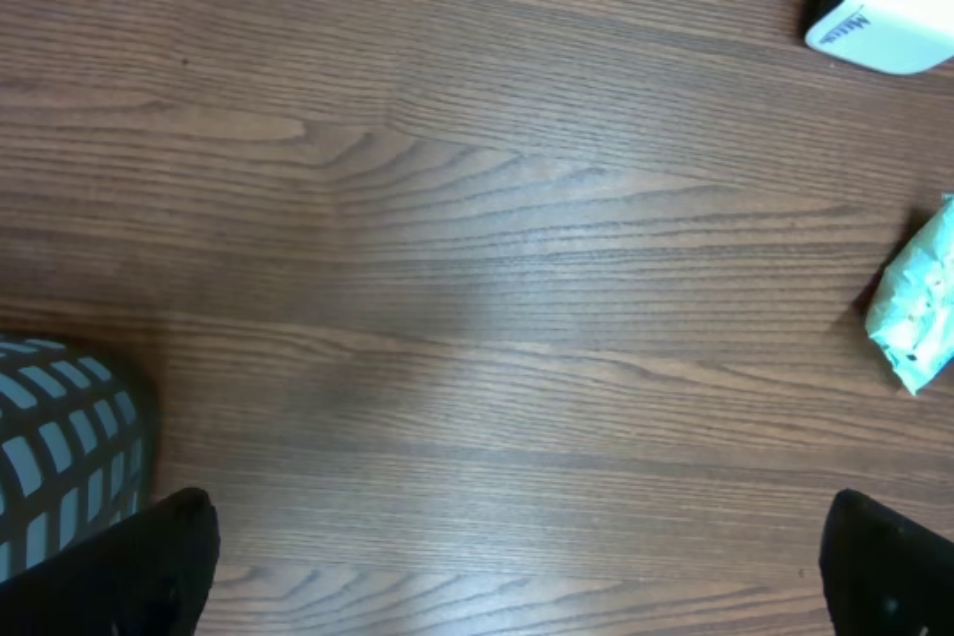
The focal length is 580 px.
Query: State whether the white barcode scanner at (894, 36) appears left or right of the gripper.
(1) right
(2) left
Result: 1
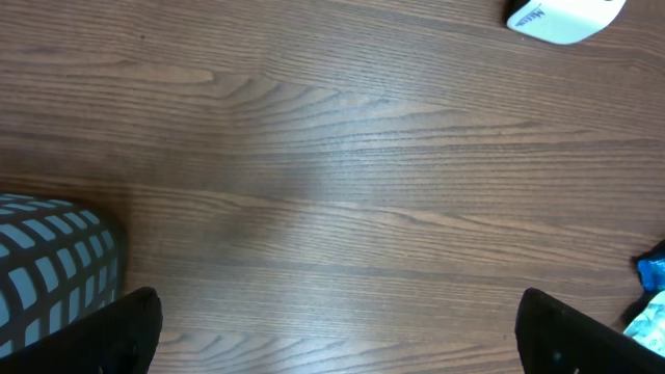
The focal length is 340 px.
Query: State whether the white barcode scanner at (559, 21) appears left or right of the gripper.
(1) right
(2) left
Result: 1
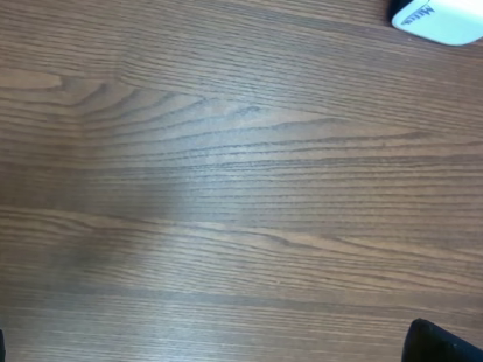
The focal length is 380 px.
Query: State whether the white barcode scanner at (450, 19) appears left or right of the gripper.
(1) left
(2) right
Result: 2
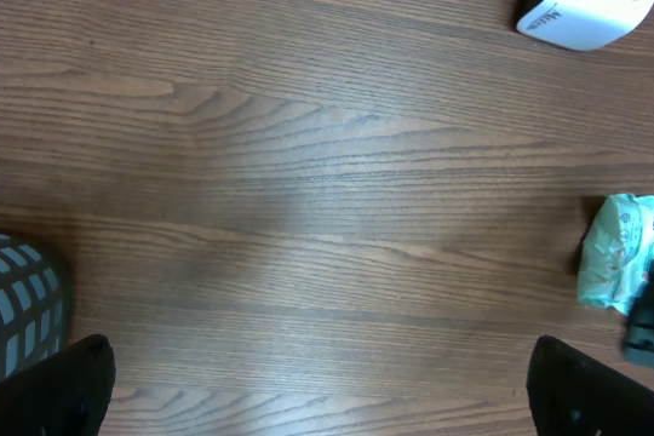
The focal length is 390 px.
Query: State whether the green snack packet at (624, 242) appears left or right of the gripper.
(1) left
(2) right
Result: 2
